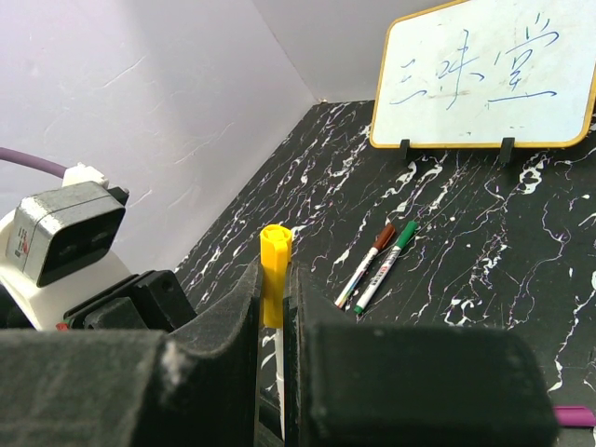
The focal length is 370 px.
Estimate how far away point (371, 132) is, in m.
0.608
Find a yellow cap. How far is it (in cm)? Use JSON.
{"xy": [276, 237], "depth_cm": 13.9}
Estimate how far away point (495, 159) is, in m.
0.481
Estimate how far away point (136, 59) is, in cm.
68.4
